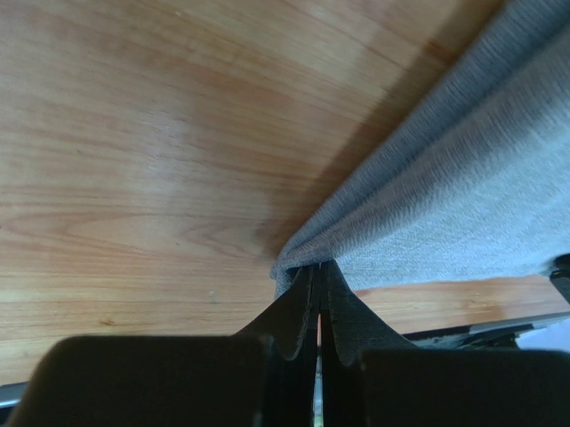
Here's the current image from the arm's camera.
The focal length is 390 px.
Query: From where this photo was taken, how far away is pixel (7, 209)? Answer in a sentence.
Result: Pixel (7, 209) sits 9.5 centimeters from the camera.
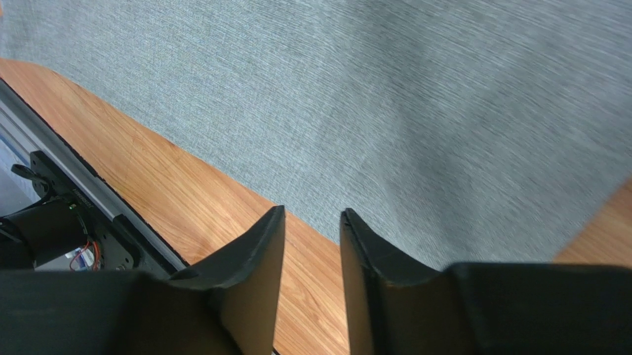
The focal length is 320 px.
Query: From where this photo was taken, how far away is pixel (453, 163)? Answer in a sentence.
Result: Pixel (453, 163) sits 15.9 centimeters from the camera.
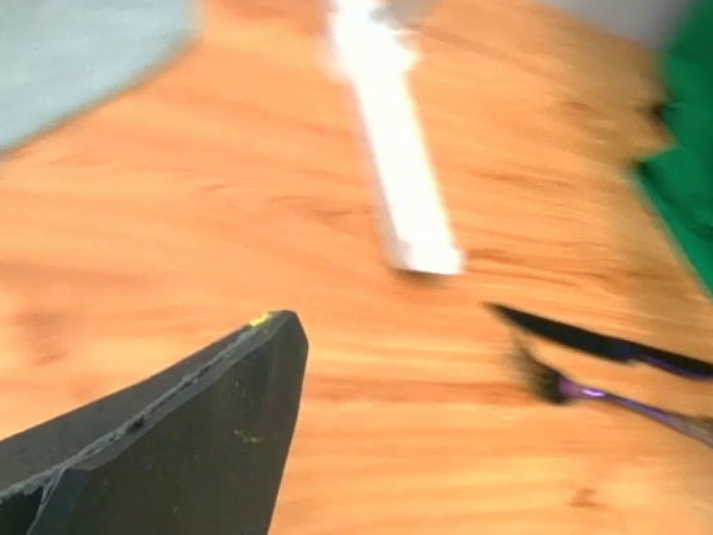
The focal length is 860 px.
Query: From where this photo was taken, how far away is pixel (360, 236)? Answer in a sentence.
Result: Pixel (360, 236) sits 49.8 centimeters from the camera.
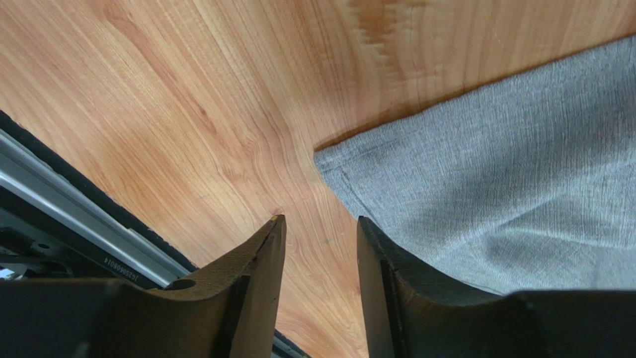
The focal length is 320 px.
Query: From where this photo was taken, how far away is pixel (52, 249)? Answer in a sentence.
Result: Pixel (52, 249) sits 21.3 centimeters from the camera.
